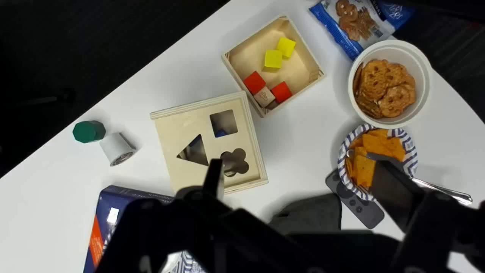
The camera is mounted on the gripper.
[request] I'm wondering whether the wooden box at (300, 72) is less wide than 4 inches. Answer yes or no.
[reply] No.
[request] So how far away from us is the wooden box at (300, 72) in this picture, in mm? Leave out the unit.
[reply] 533
